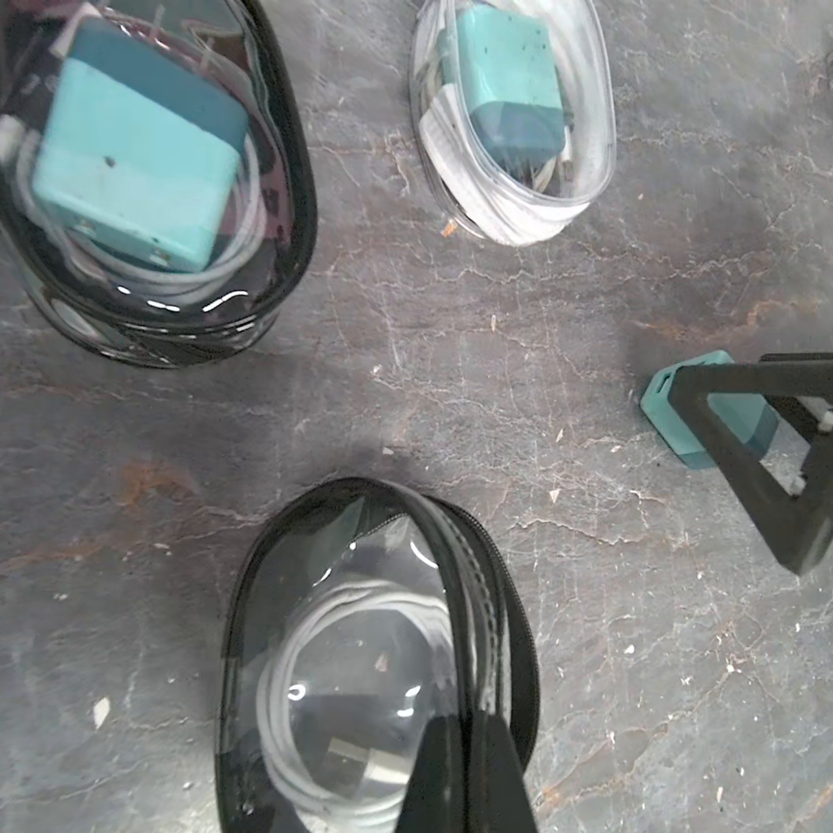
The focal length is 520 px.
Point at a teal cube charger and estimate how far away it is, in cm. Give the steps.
Location: (145, 134)
Edge pixels: (108, 249), (169, 59)
Size in the image = √((169 - 108)² + (249 - 59)²) = 200 px
Physical size ≈ 4.9 cm
Distance from the camera = focal length · physical size / size in the image = 520 · 4.9 / 200 = 12.7 cm
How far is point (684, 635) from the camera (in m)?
0.254
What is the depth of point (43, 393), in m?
0.143
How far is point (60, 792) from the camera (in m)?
0.136
